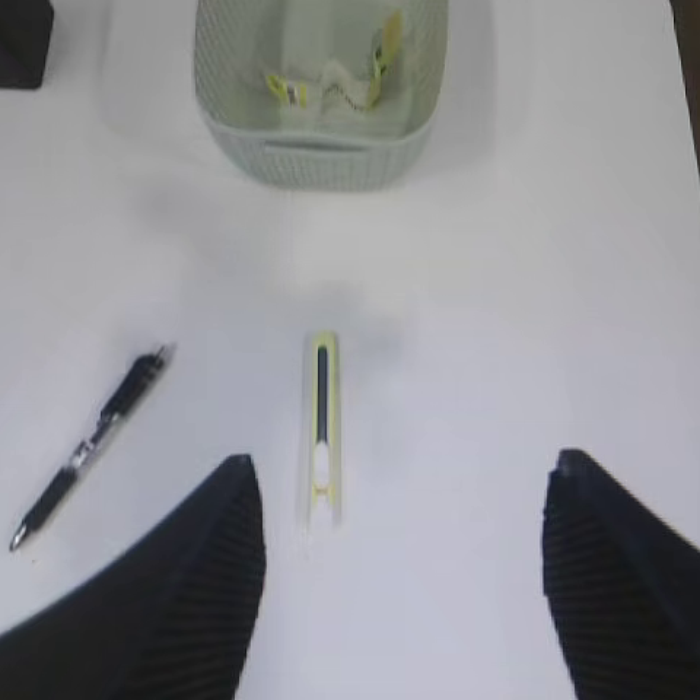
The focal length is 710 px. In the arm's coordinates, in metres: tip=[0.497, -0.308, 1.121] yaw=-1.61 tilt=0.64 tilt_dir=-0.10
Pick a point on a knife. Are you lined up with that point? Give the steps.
Knife: pixel (321, 429)
Going straight down, the gripper lands at: (364, 474)
Offset right in the picture: about -0.027 m
Offset up in the picture: about 0.027 m
Picture right, in the arm's axes = (cos(yaw), sin(yaw)) = (cos(-1.61), sin(-1.61)) = (-0.039, -0.999)
Picture up, in the arm's axes = (-sin(yaw), cos(yaw)) = (0.999, -0.039)
Move = offset right * picture right + offset up * picture up = -0.027 * (-0.039, -0.999) + 0.027 * (0.999, -0.039) = (0.028, 0.026) m
Goal = tip + move = (0.497, -0.308) + (0.028, 0.026) = (0.525, -0.282) m
Length of the move = sqrt(0.028^2 + 0.026^2) = 0.038 m
Lined up (within 0.02 m)? 0.038 >= 0.02, so no
